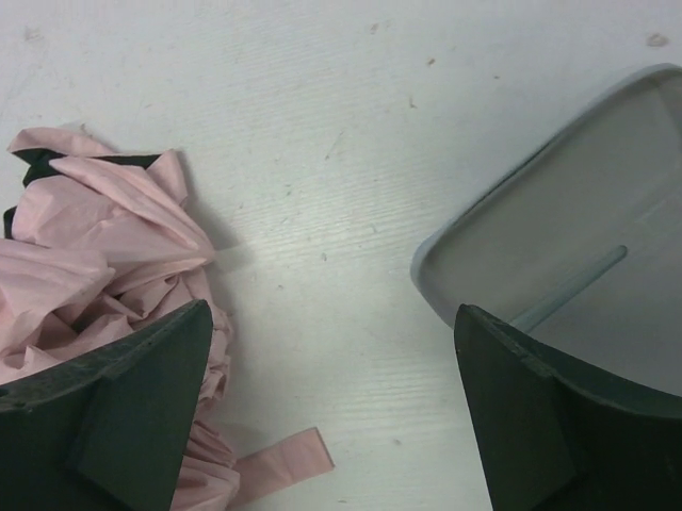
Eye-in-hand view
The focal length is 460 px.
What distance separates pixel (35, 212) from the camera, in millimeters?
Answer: 289 mm
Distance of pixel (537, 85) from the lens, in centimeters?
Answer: 28.4 cm
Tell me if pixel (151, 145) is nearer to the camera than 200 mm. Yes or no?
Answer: no
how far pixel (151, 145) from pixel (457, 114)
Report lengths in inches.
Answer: 8.8 in
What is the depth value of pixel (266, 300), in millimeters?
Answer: 325 mm
